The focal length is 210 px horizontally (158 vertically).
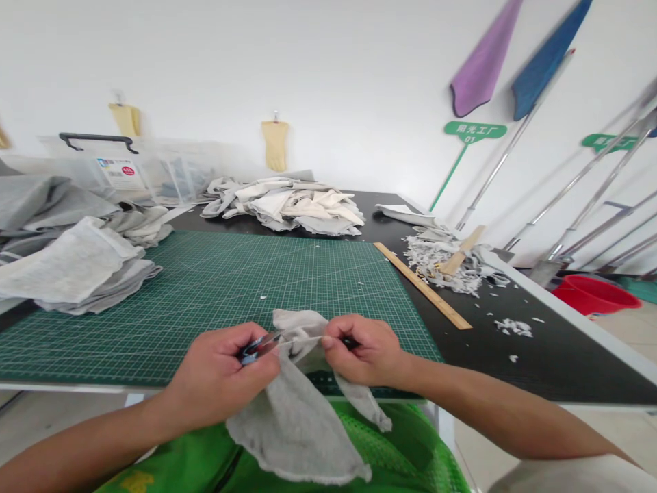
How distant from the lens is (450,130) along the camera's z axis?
111.1 centimetres

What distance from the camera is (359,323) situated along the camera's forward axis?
0.666 feet

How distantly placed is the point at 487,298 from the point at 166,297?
63.3cm

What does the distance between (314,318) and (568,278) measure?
227.1cm

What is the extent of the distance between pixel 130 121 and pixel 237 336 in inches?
58.82

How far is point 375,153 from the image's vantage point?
120.6 centimetres

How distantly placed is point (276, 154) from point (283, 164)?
0.244 feet

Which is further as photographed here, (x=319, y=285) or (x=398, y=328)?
(x=319, y=285)

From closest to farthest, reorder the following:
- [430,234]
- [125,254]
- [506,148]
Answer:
[125,254] → [430,234] → [506,148]

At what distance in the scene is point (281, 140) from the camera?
42.35 inches

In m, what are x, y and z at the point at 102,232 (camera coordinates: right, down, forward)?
(-0.426, -0.035, 0.367)

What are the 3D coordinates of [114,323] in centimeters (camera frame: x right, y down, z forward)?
(-32.6, 15.6, 30.0)

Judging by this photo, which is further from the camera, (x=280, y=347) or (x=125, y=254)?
(x=125, y=254)

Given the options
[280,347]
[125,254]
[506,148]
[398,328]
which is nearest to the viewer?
[280,347]

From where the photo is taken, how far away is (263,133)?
3.532 ft

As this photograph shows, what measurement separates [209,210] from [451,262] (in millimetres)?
764

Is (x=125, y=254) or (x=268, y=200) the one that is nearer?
(x=125, y=254)

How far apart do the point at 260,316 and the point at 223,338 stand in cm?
18.3

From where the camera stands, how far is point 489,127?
1120mm

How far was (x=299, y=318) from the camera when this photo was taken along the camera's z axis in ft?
0.85

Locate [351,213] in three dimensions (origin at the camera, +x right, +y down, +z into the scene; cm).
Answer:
(7.5, -14.7, 71.0)

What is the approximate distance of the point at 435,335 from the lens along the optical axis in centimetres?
35.3

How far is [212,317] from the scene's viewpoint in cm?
32.9
